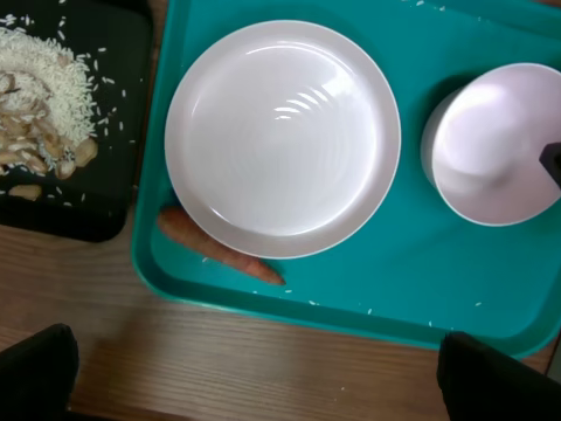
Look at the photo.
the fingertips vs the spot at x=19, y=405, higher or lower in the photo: Higher
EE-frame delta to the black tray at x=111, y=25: Left: 11.2 cm; up: 7.3 cm; forward: 25.0 cm
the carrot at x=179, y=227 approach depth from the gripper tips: 20.4 cm
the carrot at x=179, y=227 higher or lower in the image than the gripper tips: Higher
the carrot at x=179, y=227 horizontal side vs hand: Left
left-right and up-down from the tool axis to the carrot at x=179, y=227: Left: 6.5 cm; down: 7.7 cm
